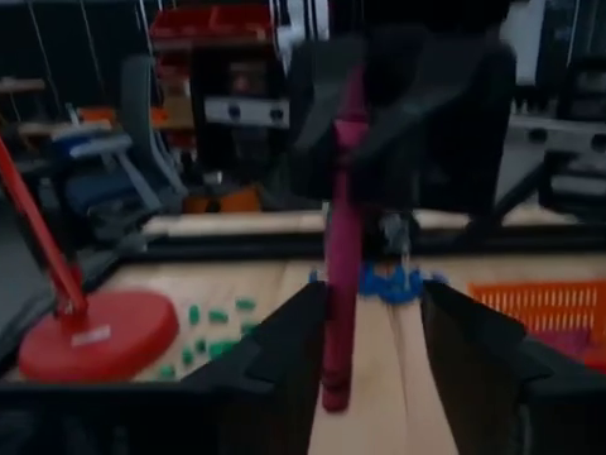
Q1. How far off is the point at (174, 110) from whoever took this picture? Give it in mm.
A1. 2626 mm

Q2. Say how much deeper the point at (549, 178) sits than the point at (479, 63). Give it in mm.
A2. 25 mm

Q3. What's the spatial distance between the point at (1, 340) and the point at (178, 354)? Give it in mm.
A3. 189 mm

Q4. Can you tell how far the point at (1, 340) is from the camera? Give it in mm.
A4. 456 mm

